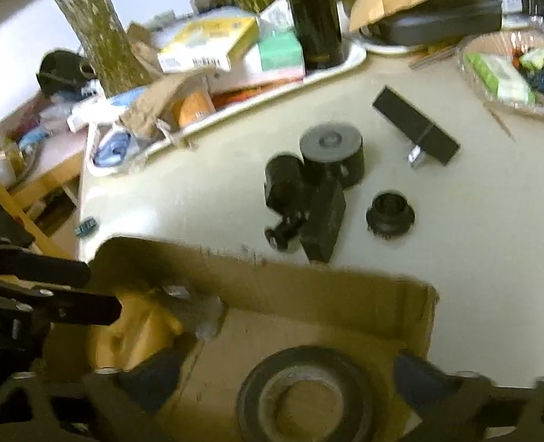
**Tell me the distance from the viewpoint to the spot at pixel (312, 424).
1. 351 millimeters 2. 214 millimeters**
2

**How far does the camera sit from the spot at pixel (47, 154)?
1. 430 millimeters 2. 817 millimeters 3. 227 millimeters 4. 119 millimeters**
2

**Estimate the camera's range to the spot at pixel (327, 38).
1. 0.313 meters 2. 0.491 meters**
2

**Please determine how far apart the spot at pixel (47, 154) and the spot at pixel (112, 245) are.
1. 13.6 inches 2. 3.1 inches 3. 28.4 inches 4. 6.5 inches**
3

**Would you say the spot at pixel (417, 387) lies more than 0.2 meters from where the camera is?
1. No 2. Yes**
1

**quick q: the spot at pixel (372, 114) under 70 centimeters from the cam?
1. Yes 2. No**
1

